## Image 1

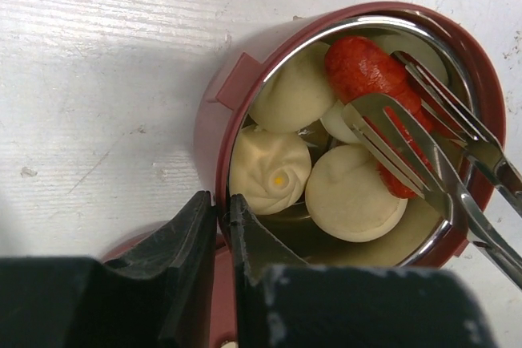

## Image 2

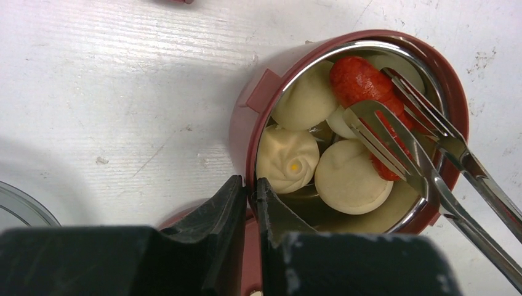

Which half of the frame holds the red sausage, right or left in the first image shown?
right
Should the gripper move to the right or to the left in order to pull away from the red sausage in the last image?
left
